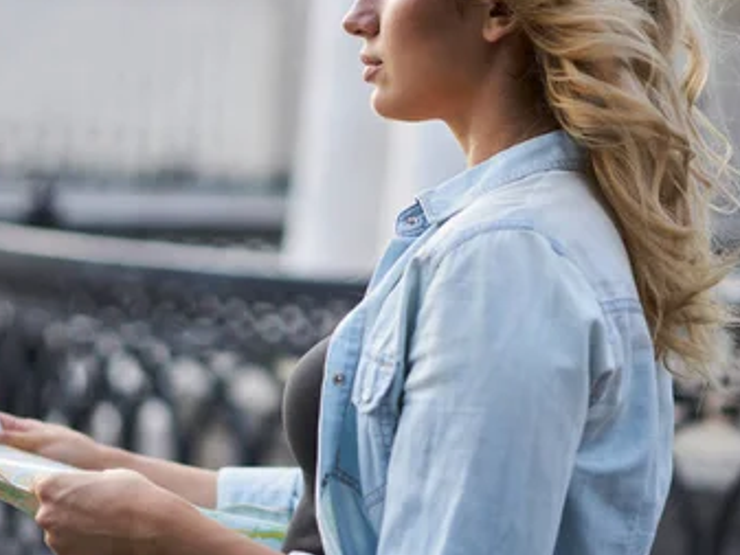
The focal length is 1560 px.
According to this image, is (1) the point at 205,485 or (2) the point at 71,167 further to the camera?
(2) the point at 71,167

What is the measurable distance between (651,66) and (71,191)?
1066 inches

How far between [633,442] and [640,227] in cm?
18

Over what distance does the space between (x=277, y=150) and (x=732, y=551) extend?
96.6ft

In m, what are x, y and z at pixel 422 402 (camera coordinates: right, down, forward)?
(0.04, 0.09, 1.15)

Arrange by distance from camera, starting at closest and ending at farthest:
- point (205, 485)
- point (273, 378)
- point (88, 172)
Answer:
point (205, 485) → point (273, 378) → point (88, 172)

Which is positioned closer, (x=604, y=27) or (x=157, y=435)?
(x=604, y=27)

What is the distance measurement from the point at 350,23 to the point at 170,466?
1.73ft

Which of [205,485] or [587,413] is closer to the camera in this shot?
[587,413]

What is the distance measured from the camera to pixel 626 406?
127 centimetres

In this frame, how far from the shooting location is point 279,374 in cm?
360

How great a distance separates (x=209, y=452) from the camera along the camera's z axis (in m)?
5.62

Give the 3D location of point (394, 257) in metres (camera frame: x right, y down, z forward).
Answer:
(0.02, -0.02, 1.35)

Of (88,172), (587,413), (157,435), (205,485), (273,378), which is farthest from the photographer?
(88,172)

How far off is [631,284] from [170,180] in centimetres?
2947

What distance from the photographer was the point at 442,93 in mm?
1335

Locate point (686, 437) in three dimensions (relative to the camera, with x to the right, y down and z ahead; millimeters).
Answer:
(1202, 609, 5991)

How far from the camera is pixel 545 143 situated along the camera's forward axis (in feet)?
4.28

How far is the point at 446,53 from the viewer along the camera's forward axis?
1.32 meters

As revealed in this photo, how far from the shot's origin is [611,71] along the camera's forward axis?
1283 mm

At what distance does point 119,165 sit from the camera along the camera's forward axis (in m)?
31.9

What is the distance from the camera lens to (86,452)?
1.59 meters

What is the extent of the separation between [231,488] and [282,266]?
225 cm
